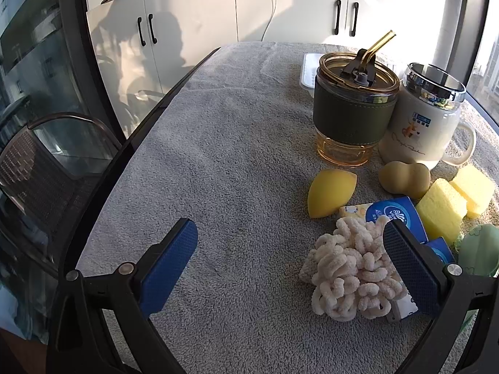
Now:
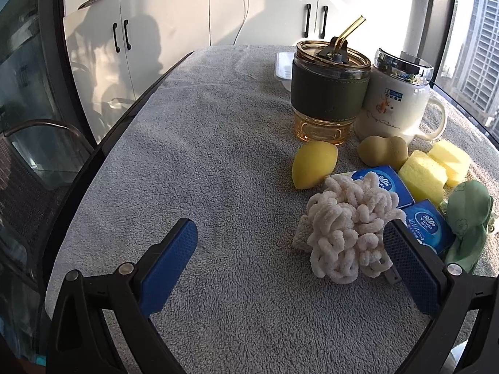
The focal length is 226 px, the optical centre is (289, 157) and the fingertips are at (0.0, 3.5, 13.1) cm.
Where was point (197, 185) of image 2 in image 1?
[213, 204]
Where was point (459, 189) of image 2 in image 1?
[474, 233]
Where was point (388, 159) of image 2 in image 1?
[408, 187]
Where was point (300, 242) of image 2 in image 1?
[305, 276]
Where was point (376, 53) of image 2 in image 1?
[406, 70]
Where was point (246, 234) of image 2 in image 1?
[256, 261]
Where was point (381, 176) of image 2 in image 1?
[398, 211]
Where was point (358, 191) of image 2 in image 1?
[367, 239]
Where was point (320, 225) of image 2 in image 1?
[324, 270]
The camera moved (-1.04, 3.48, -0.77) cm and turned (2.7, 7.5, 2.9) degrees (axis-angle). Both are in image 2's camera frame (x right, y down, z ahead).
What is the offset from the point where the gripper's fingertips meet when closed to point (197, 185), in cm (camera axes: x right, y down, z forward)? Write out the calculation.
Match in image 1: (213, 204)
Lens distortion: small
With the camera's turn undone = (213, 204) rotated by (-2.7, -7.5, -2.9) degrees = (180, 223)
Shift in y = 223 - 185 = 38 px
Pixels from centre = 223 - 157 = 66 px
Depth = (focal length * move down - pixels from centre * move ahead) / shift = (226 * 3.48 - 66 * (-0.77)) / 38 = (786.48 - (-50.82)) / 38 = 837.3 / 38 = 22.0 cm
Right of the camera ~ -9.5 cm
Down from the camera ~ 3.0 cm
From the fingertips = (right, down, depth) - fingertips = (-9.5, 3.0, 22.0) - (0.0, 3.5, 13.1) = (-9.5, -0.5, 8.9) cm
Between the fingers? no
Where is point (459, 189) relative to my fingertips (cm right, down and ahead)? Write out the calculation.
Match in image 1: (474, 233)
Lens distortion: too large to triangulate
Estimated depth ~ 15.6 cm
Right of the camera ~ 15.1 cm
Down from the camera ~ 2.9 cm
From the fingertips = (right, down, depth) - fingertips = (15.1, 2.9, 15.6) - (0.0, 3.5, 13.1) = (15.1, -0.6, 2.5) cm
Between the fingers? no
